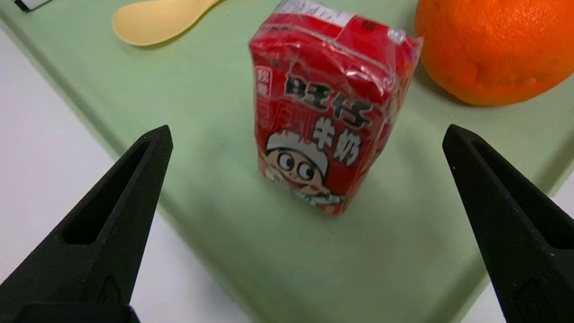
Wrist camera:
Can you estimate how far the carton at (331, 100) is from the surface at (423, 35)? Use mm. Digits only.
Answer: 89
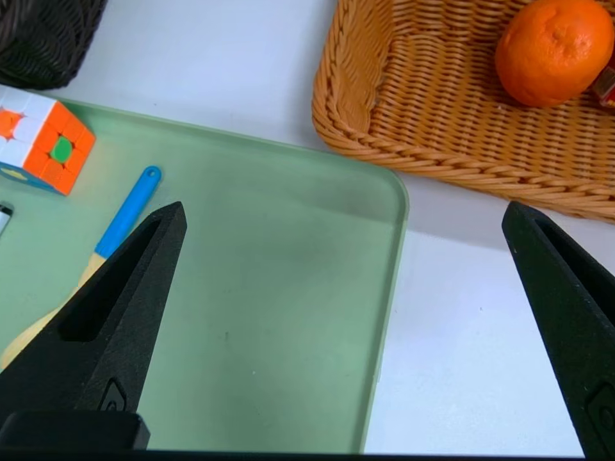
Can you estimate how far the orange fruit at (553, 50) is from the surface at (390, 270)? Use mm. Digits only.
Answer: 182
